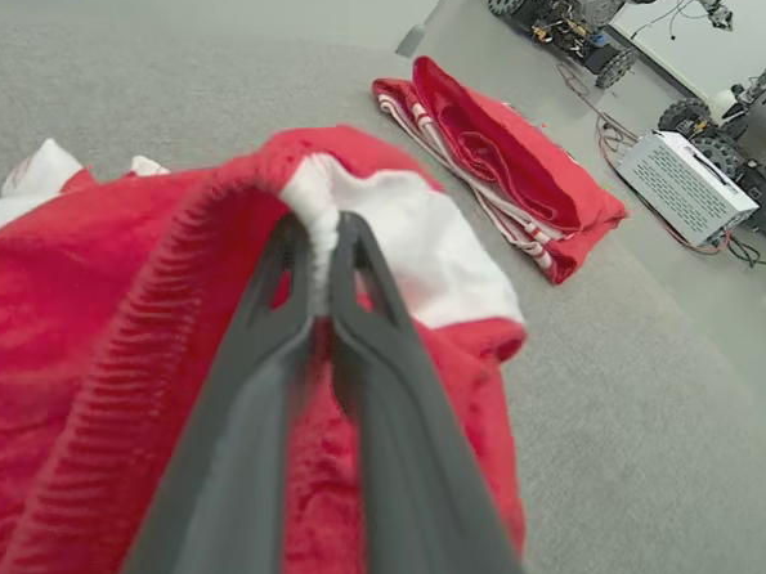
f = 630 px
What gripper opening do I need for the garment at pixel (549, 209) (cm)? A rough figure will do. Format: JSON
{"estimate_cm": 6}

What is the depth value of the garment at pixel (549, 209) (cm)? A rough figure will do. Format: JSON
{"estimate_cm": 40}

